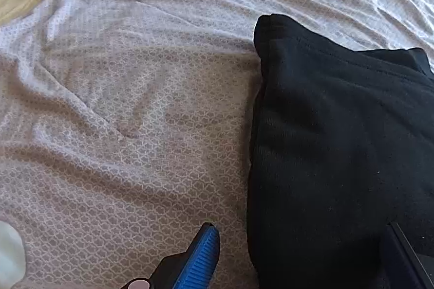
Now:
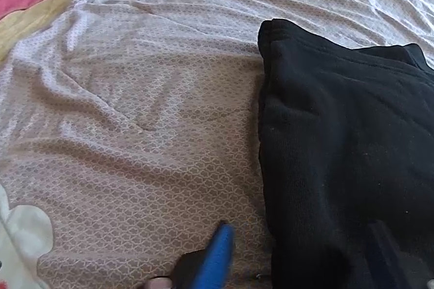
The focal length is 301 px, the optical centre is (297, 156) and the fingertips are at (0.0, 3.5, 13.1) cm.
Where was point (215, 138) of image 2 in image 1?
[204, 149]
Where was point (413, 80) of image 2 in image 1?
[419, 88]
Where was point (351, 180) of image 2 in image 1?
[359, 199]
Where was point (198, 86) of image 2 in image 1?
[186, 87]
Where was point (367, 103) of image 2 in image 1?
[373, 113]
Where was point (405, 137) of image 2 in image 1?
[415, 152]
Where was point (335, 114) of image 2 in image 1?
[339, 125]
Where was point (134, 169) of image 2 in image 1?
[112, 184]
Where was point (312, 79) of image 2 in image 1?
[314, 85]
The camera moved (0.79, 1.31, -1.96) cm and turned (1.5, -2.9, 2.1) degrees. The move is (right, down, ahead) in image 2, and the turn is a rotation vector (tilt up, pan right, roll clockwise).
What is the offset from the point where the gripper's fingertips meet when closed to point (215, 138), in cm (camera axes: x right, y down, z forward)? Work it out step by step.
Match in image 1: (204, 149)
Lens distortion: small
With the camera's turn undone = (204, 149) rotated by (-1.5, 2.9, -2.1) degrees = (220, 160)
Parallax in y = 160 - 138 = 22 px
Pixels from centre = 160 - 156 = 4 px
Depth = (focal length × move down - pixels from centre × move ahead) / parallax = (301 × 1.31 - 4 × (-1.96)) / 22 = (394.31 - (-7.84)) / 22 = 402.15 / 22 = 18.3 cm
Right of the camera ≈ -5.2 cm
Down from the camera ≈ -1.1 cm
From the fingertips = (right, down, depth) - fingertips = (-5.2, -1.1, 18.3) - (0.0, 3.5, 13.1) = (-5.2, -4.6, 5.2) cm
Would the fingertips close on that exact spot? no
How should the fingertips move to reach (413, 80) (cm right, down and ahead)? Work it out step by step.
Match in image 1: (419, 88)
Lens distortion: large, but it mostly cancels out here
With the camera's turn undone = (419, 88) rotated by (-1.5, 2.9, -2.1) degrees = (434, 90)
Parallax in x = 434 - 413 = 21 px
Pixels from centre = 434 - 297 = 137 px
Depth = (focal length × move right - pixels from centre × move ahead) / parallax = (301 × 0.79 - 137 × (-1.96)) / 21 = (237.79 - (-268.52)) / 21 = 506.31 / 21 = 24.1 cm
Right of the camera ≈ 10.0 cm
Down from the camera ≈ -6.6 cm
From the fingertips = (right, down, depth) - fingertips = (10.0, -6.6, 24.1) - (0.0, 3.5, 13.1) = (10.0, -10.1, 11.0) cm
Would the fingertips close on that exact spot? no
